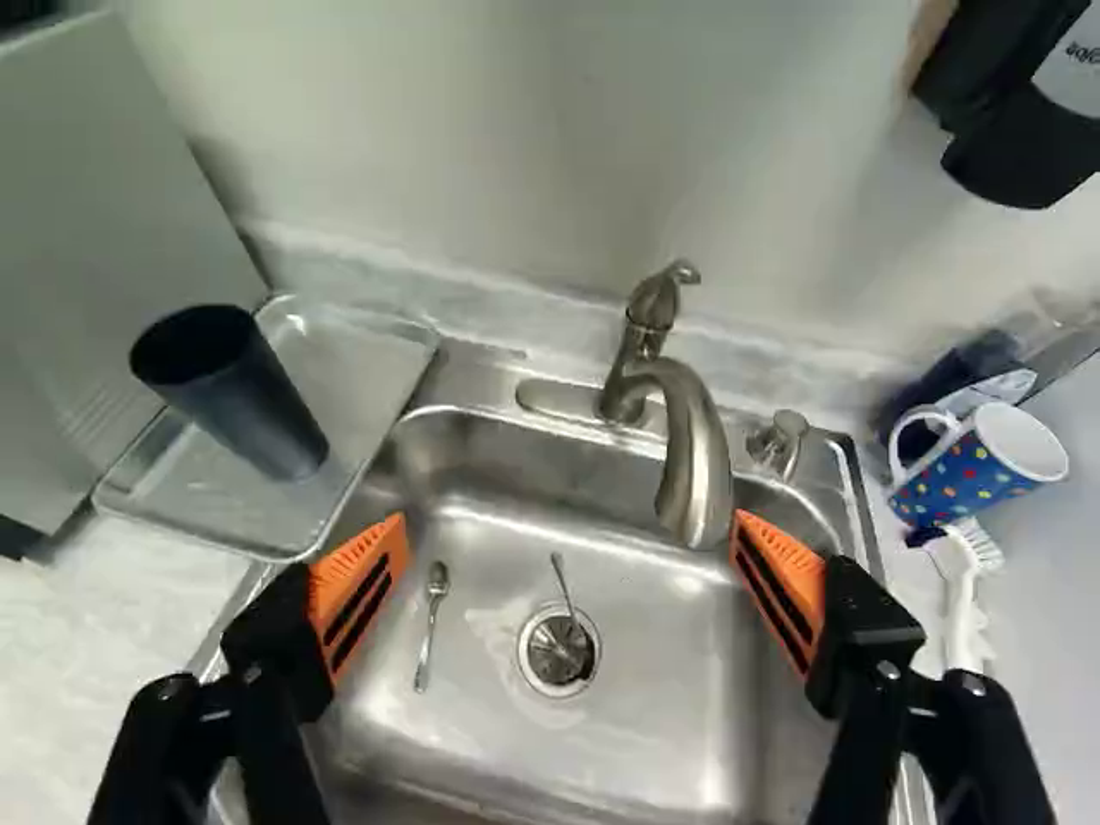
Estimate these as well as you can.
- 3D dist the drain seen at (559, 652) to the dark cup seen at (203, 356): 52.8 cm
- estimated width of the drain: 11.2 cm
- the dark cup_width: 8.6 cm
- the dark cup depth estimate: 35.4 cm
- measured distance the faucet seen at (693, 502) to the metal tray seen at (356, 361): 47.0 cm
